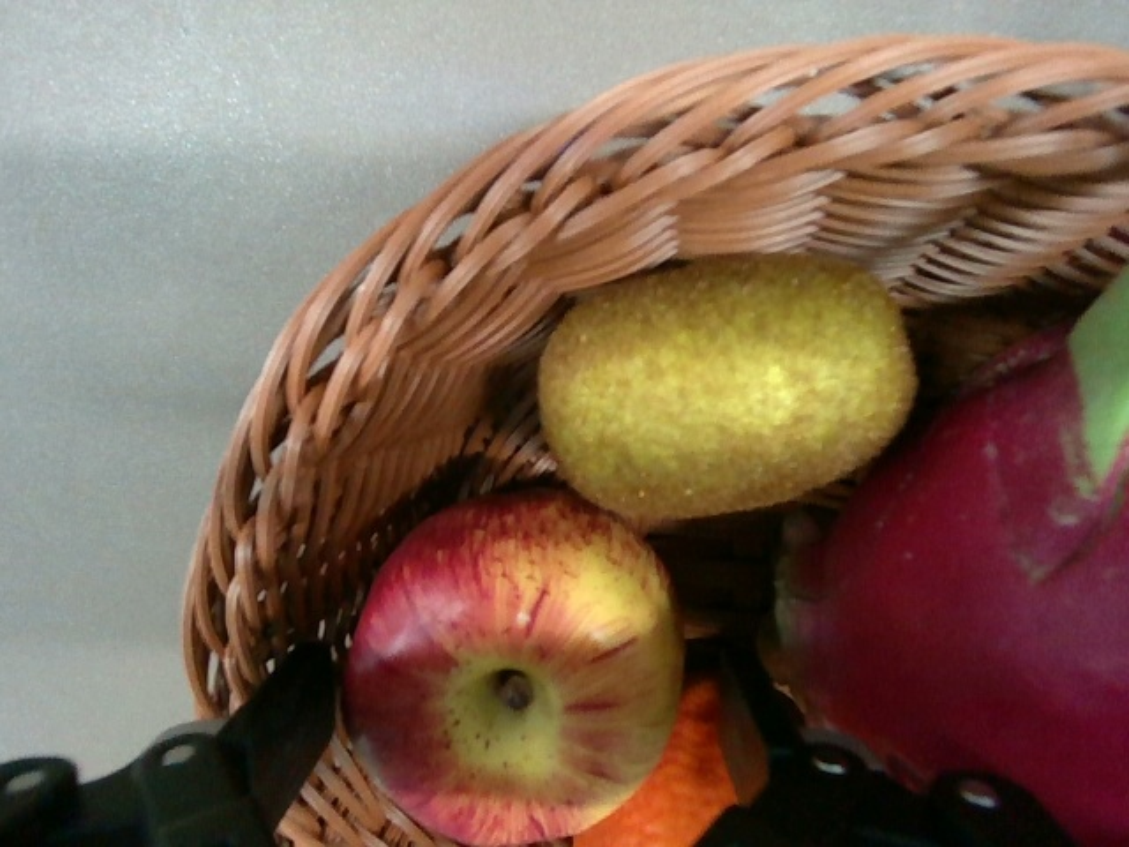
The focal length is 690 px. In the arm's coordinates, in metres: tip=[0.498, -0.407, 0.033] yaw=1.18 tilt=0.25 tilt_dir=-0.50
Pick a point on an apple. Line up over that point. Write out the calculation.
Apple: pixel (514, 690)
Going straight down, the gripper lands at: (527, 689)
Offset right in the picture ≈ 0.001 m
Offset up in the picture ≈ 0.024 m
Picture right, in the arm's axes = (cos(yaw), sin(yaw)) = (cos(1.18), sin(1.18)) = (0.381, 0.925)
Picture up, in the arm's axes = (-sin(yaw), cos(yaw)) = (-0.925, 0.381)
Move = offset right × picture right + offset up × picture up = 0.001 × (0.381, 0.925) + 0.024 × (-0.925, 0.381) = (-0.022, 0.010) m
New position = tip + move = (0.498, -0.407) + (-0.022, 0.010) = (0.476, -0.397) m
Length of the move = √((-0.022)² + 0.010²) = 0.024 m
Lined up before moving (within 0.02 m)? 0.024 ≥ 0.02, so no
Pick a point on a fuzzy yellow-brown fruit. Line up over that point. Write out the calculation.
Fuzzy yellow-brown fruit: pixel (724, 378)
Going straight down, the gripper lands at: (527, 689)
Offset right in the picture ≈ 0.036 m
Offset up in the picture ≈ 0.085 m
Picture right, in the arm's axes = (cos(yaw), sin(yaw)) = (cos(1.18), sin(1.18)) = (0.381, 0.925)
Picture up, in the arm's axes = (-sin(yaw), cos(yaw)) = (-0.925, 0.381)
Move = offset right × picture right + offset up × picture up = 0.036 × (0.381, 0.925) + 0.085 × (-0.925, 0.381) = (-0.065, 0.066) m
New position = tip + move = (0.498, -0.407) + (-0.065, 0.066) = (0.433, -0.341) m
Length of the move = √((-0.065)² + 0.066²) = 0.093 m
Lined up before moving (within 0.02 m)? 0.093 ≥ 0.02, so no
